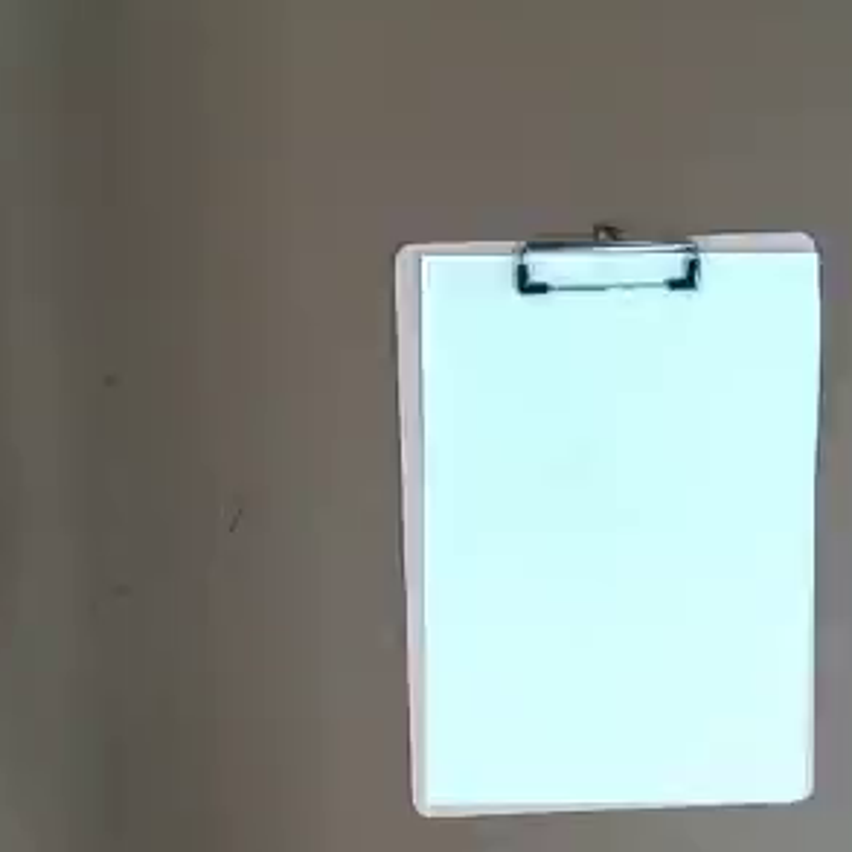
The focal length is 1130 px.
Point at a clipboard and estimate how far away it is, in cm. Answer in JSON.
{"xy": [612, 394], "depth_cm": 59.8}
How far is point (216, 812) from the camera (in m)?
0.62
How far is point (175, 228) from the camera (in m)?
0.59
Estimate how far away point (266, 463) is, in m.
0.60
